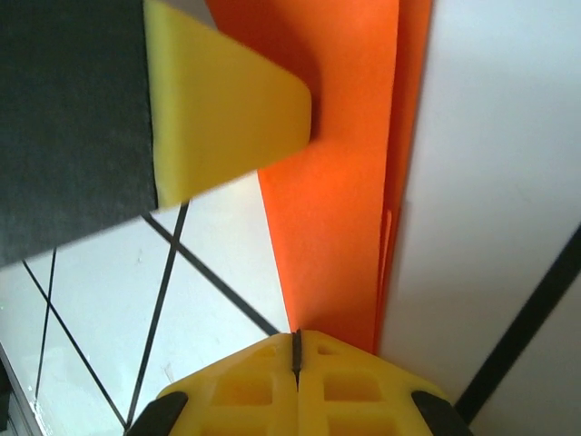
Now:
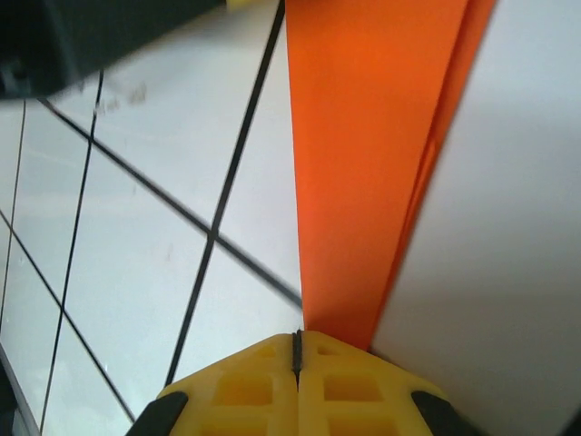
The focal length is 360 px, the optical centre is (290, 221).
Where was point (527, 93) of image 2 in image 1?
[423, 136]
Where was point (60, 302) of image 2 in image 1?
[46, 295]
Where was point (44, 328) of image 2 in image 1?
[33, 318]
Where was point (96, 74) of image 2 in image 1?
moved
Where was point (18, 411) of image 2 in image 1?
[12, 392]
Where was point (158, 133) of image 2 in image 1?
hidden
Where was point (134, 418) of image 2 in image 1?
[114, 403]
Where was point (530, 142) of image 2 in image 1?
[424, 179]
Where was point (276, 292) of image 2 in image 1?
[228, 296]
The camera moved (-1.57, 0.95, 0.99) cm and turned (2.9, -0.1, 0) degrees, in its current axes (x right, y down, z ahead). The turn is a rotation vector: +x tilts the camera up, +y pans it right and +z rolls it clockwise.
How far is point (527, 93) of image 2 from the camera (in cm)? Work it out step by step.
Same point in image 1: (423, 136)
Lens distortion: small
Without the rotation = (423, 136) rotated by (-2.9, 0.1, 0) degrees = (422, 155)
Shift in x = 422 - 527 = -105 px
Pixels from centre = 422 - 290 = 132 px
Depth = (focal length * move right - pixels from centre * move ahead) / shift = (360 * (-1.57) - 132 * 0.99) / (-105) = (-565.2 - 130.68) / (-105) = -695.88 / (-105) = 6.6 cm
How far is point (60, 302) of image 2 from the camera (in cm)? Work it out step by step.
Same point in image 1: (46, 295)
Lens distortion: small
Without the rotation = (46, 295) rotated by (-2.9, 0.1, 0) degrees = (44, 314)
Shift in x = 44 - 60 = -16 px
Pixels from centre = 44 - 290 = -246 px
Depth = (focal length * move right - pixels from centre * move ahead) / shift = (360 * (-1.57) - (-246) * 0.99) / (-16) = (-565.2 - (-243.54)) / (-16) = -321.66 / (-16) = 20.1 cm
